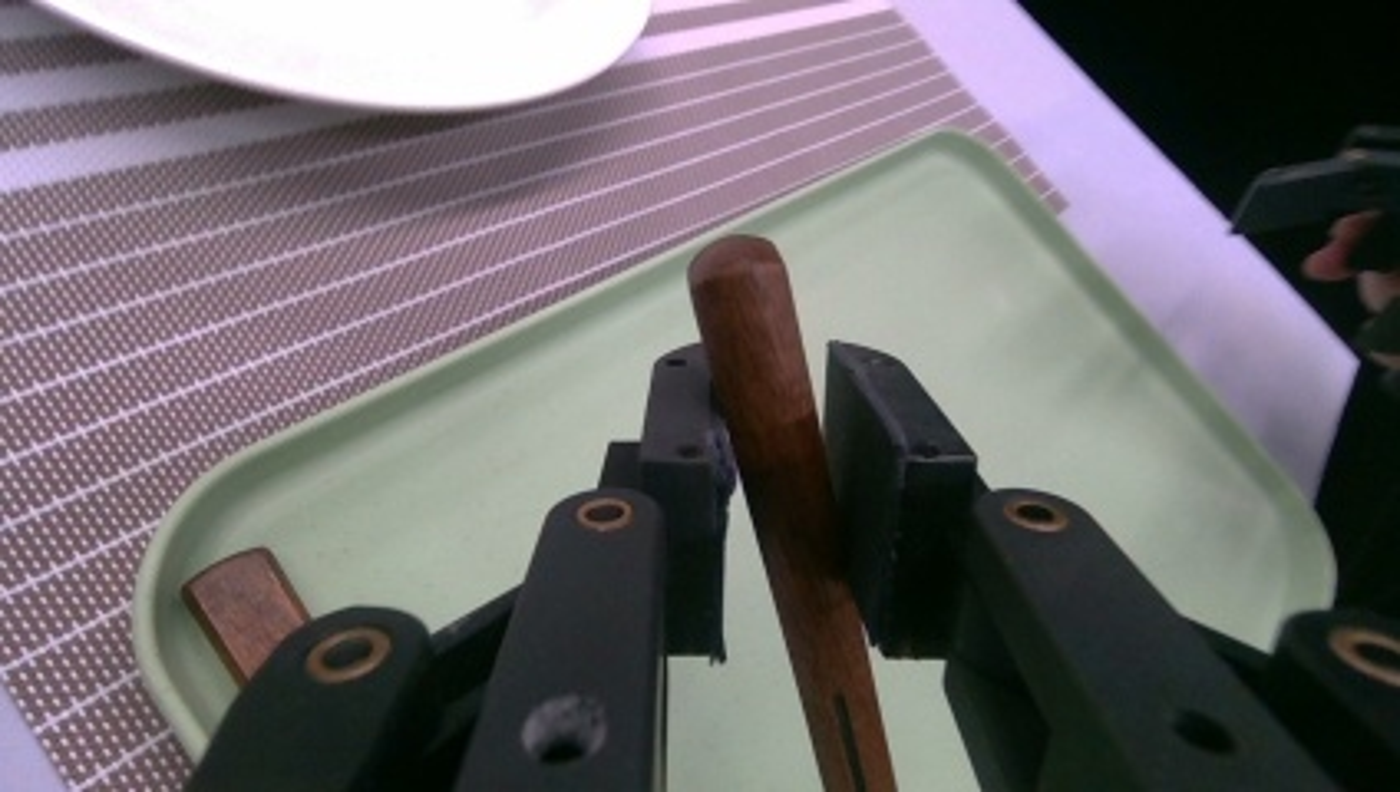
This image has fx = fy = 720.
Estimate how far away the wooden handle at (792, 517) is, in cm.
8.7
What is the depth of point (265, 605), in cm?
14.1
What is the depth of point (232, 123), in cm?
19.9
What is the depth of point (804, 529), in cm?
9.0
